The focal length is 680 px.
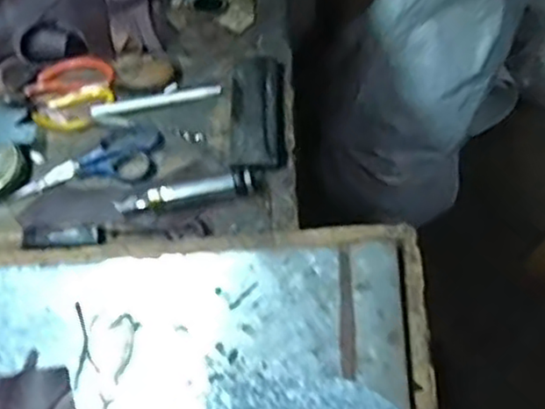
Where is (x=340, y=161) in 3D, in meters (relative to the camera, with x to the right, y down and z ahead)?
(0.139, -0.088, 1.386)

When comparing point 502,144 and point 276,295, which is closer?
point 276,295

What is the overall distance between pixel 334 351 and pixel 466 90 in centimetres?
85.3

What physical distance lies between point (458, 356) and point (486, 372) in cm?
6.5

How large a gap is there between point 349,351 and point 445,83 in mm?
813

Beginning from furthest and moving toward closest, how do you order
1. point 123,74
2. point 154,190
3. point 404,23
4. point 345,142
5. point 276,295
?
point 345,142
point 404,23
point 123,74
point 154,190
point 276,295

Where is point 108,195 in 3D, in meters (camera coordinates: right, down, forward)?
(-0.170, -0.010, 0.718)

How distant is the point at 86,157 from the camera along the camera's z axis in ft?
2.446

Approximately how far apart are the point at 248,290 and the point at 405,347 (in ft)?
0.480

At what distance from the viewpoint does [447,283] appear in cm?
145.5

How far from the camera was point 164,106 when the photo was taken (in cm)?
77.1

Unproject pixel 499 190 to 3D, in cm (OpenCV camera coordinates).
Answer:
(57.9, -3.5, 172.0)

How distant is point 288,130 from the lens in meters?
0.745

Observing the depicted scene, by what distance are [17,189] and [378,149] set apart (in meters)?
0.775

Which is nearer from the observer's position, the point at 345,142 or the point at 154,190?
the point at 154,190

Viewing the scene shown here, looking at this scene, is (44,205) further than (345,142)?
No

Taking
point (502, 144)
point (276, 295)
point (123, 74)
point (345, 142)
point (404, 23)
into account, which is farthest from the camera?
point (502, 144)

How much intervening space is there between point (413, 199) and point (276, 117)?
0.705m

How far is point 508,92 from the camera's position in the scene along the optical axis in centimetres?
162.1

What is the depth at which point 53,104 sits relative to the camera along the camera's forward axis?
0.784 m

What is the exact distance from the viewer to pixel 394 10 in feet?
3.845

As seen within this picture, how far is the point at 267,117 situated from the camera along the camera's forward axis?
2.407ft

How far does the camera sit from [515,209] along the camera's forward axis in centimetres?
172.4
